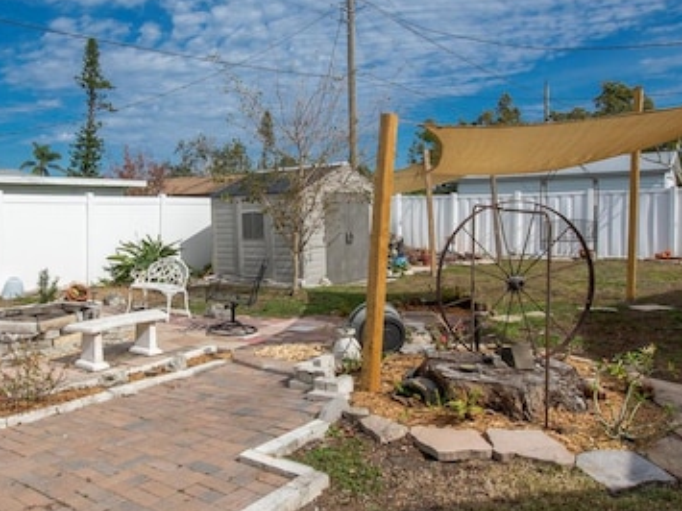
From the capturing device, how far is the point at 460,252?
16580 millimetres

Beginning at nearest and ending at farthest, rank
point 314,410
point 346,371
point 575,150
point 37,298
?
point 314,410 → point 346,371 → point 575,150 → point 37,298

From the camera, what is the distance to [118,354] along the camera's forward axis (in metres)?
6.44

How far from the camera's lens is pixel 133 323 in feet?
20.0

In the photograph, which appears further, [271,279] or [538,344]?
[271,279]

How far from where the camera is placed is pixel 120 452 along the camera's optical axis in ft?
12.3

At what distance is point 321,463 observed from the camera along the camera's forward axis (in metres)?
3.64

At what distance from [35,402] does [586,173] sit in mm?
20129

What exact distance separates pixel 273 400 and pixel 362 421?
0.91 metres

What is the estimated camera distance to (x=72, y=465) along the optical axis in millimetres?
3525

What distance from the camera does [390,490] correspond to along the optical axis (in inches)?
133

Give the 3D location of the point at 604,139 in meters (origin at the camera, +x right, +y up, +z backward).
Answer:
(2.53, 1.14, -6.34)

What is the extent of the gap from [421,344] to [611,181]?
16983 mm

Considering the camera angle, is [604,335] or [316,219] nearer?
[604,335]

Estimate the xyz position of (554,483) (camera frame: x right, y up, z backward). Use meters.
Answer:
(1.14, -1.23, -3.53)

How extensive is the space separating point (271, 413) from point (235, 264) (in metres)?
8.04

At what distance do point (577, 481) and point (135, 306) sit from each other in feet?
24.5

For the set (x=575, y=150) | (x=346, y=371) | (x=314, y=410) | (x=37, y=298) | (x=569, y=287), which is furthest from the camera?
(x=569, y=287)

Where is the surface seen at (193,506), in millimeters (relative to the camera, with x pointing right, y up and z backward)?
(-755, -1265, -3059)

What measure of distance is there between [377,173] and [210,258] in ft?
33.3

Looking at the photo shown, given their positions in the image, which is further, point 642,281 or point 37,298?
point 642,281

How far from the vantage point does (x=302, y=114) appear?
10854 millimetres

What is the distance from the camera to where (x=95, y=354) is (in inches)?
227
